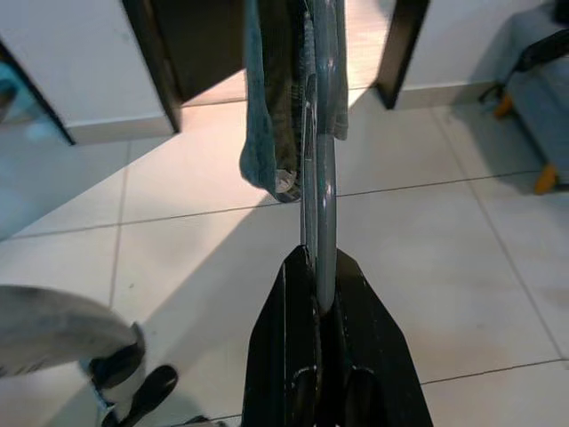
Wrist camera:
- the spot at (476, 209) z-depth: 38.7 in
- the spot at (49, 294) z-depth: 16.6 in
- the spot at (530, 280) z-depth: 34.7 in
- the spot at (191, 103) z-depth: 48.3 in
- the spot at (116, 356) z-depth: 20.8 in
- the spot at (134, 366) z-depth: 21.8 in
